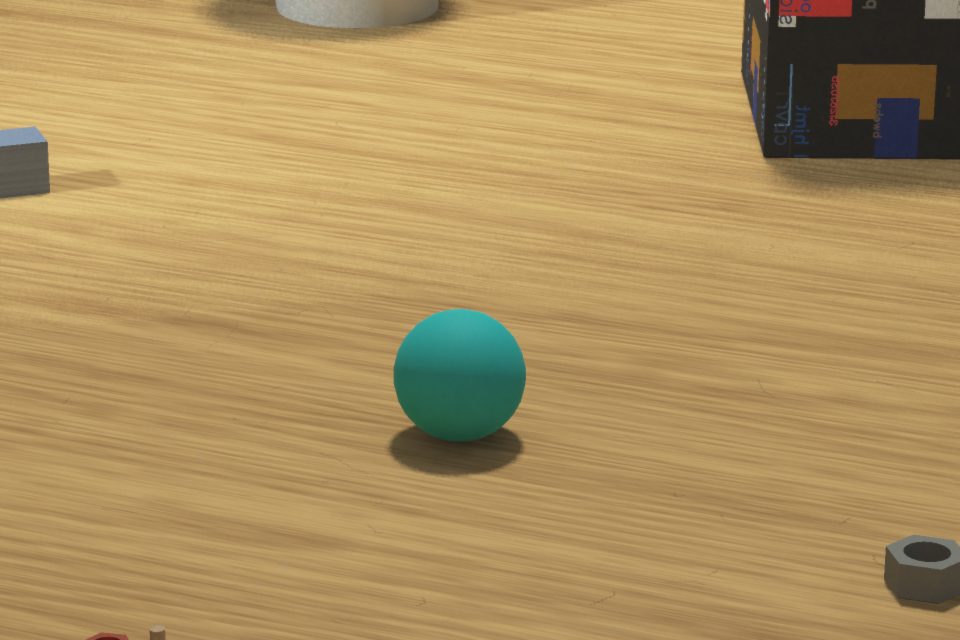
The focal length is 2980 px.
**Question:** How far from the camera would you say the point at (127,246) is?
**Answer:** approx. 869 mm

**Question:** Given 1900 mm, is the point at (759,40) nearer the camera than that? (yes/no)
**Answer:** yes

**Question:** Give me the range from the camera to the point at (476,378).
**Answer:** approx. 716 mm

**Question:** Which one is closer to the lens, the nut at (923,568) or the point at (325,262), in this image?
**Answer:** the nut at (923,568)

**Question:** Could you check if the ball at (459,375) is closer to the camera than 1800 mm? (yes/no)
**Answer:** yes

